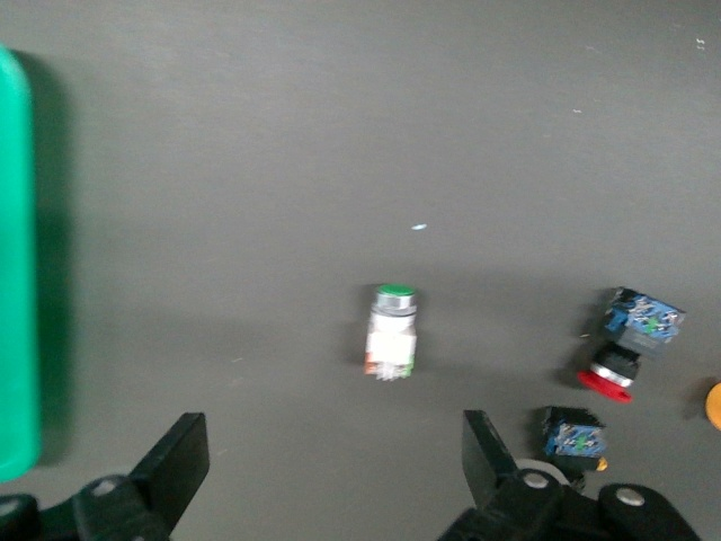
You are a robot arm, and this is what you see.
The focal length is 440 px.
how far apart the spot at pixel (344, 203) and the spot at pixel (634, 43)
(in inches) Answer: 8.6 in
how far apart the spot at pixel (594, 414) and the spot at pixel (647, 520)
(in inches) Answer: 11.6 in
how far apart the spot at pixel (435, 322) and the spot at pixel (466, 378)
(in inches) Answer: 2.1 in
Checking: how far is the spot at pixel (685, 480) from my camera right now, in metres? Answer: 0.359 m
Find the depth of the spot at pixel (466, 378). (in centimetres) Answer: 34.3 cm
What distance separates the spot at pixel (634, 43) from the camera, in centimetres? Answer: 28.2 cm
